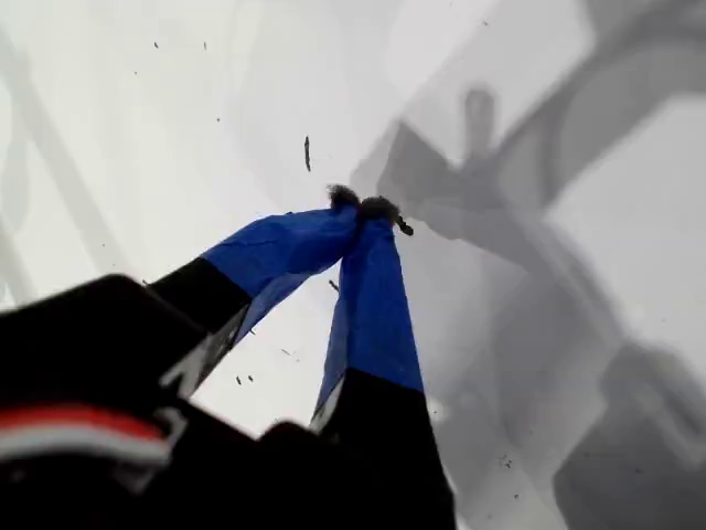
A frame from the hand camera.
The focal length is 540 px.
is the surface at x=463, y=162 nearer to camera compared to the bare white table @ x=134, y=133 Yes.
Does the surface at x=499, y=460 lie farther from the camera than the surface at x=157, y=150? No.
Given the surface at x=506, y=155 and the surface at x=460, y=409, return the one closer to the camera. surface at x=506, y=155
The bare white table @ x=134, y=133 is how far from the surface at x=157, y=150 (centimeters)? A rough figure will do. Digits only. 2
